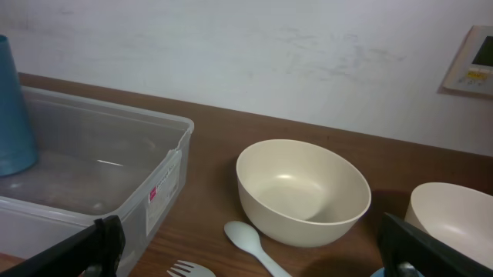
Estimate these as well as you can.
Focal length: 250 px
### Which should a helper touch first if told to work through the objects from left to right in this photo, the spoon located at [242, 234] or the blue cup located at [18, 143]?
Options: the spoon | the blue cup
the blue cup

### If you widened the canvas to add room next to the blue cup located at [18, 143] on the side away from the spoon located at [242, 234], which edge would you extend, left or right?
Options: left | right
left

